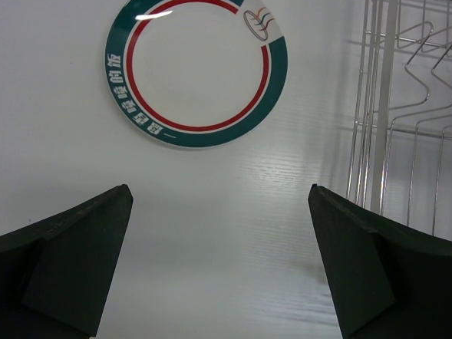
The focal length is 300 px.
Within the frame, could more equal-width items be lined up side by side to the right of the dish rack at column 412, row 162 than to its left?
[A] no
[B] yes
A
If the right half of the photo were blacked out, could you still see the part of the dish rack at column 412, row 162?
[A] no
[B] yes
A
